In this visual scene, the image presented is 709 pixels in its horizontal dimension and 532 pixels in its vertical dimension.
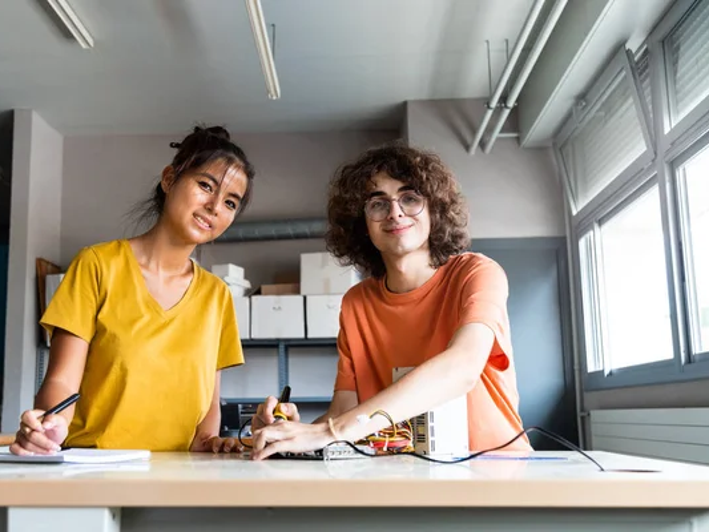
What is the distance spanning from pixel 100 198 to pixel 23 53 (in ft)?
5.11

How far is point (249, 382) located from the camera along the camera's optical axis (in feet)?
17.5

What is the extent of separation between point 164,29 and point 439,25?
1587mm

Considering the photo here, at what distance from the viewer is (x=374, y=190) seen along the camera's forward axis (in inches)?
65.2

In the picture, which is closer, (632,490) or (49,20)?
(632,490)

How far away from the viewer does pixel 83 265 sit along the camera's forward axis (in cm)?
140

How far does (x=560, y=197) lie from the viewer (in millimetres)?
5286

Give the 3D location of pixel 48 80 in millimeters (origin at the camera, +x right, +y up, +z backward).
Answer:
(-2028, 1230, -4802)

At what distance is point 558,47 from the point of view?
13.9ft

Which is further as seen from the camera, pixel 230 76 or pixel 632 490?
pixel 230 76

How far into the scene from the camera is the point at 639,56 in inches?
153

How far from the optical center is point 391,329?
5.22 feet

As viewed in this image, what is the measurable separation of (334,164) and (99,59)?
200 centimetres

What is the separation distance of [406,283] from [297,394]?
380 centimetres

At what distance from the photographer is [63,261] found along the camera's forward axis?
569 centimetres

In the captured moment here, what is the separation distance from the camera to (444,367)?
1.24m

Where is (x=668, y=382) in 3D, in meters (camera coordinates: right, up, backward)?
(1.53, -0.57, -3.60)

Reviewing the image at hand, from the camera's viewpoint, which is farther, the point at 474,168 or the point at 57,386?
the point at 474,168

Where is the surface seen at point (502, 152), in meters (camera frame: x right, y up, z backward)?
(1.07, 0.82, -5.32)

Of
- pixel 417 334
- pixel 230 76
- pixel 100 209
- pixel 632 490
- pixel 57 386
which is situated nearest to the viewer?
pixel 632 490

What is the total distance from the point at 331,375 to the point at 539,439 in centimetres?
152

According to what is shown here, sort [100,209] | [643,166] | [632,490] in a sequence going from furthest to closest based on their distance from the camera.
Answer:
[100,209], [643,166], [632,490]

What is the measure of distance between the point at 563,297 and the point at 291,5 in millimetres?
2730
